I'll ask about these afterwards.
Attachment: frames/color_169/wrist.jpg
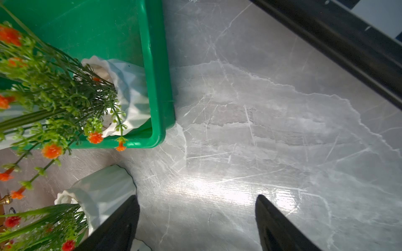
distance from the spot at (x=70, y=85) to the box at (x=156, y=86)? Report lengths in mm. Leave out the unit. 70
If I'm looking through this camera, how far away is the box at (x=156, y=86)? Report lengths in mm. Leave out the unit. 152
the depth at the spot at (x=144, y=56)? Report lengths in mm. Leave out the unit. 150
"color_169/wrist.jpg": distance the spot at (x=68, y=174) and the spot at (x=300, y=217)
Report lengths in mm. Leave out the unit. 460
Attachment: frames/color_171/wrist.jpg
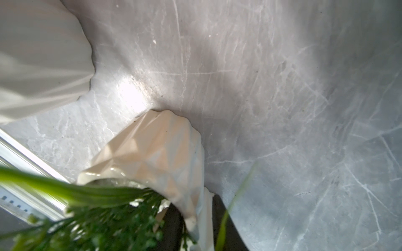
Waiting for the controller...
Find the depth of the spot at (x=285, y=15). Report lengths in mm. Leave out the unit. 108
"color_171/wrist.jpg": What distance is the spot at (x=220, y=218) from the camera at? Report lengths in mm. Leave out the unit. 73
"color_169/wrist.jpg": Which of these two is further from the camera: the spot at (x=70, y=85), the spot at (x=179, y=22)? spot at (x=179, y=22)
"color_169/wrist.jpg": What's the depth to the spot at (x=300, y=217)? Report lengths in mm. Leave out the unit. 173
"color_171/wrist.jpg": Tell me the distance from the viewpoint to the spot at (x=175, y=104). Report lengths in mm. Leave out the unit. 140
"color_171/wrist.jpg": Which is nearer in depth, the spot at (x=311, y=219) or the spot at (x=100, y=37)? spot at (x=100, y=37)
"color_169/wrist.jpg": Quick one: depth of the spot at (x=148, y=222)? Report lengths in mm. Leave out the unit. 262
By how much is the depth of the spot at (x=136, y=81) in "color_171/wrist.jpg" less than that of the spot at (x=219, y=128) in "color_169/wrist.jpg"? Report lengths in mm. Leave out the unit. 63
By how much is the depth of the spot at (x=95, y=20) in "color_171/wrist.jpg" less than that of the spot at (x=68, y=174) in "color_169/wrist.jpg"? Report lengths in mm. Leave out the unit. 217
